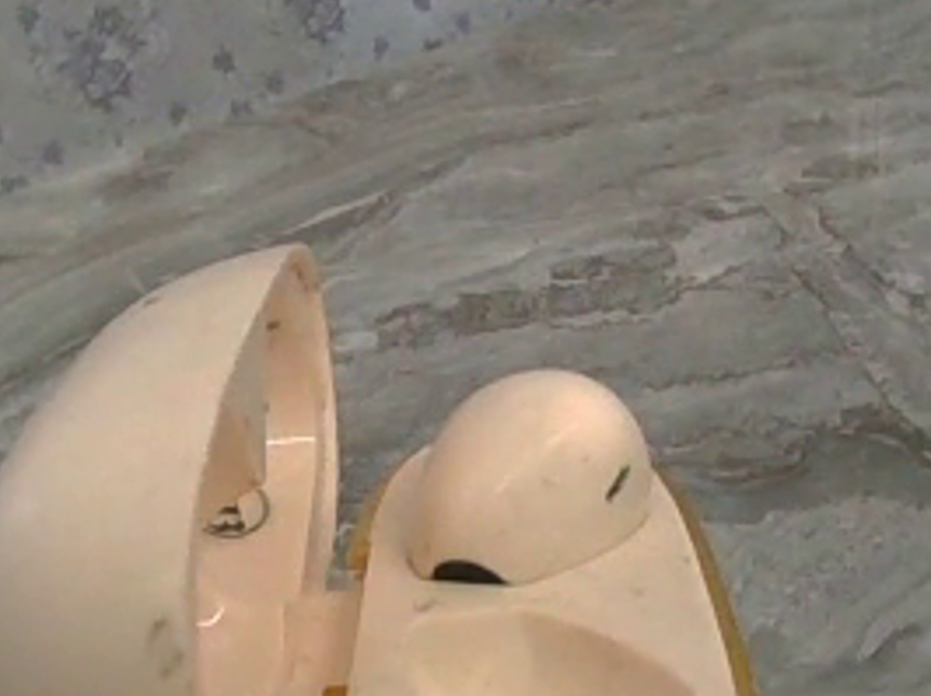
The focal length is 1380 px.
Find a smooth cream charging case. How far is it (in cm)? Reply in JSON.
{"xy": [516, 683], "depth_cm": 7.4}
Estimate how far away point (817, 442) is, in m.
0.431
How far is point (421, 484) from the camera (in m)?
0.087
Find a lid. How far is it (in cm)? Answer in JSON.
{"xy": [159, 508], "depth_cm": 6.0}
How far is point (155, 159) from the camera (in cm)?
61.1
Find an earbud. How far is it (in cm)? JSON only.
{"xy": [540, 466], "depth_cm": 8.4}
